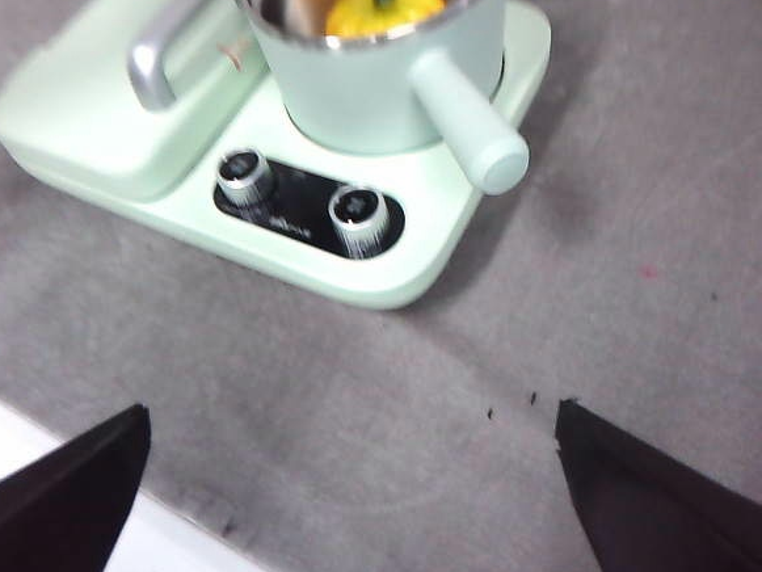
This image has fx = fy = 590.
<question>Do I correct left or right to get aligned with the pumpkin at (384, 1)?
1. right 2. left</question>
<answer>1. right</answer>
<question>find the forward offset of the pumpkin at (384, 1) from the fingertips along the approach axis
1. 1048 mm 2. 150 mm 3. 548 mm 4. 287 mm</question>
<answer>4. 287 mm</answer>
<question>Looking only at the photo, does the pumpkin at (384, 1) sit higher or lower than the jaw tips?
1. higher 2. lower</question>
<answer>1. higher</answer>
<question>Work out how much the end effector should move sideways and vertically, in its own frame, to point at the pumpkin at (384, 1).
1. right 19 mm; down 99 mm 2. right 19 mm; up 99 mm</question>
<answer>2. right 19 mm; up 99 mm</answer>
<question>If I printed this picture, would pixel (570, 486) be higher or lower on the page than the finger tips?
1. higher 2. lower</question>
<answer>2. lower</answer>
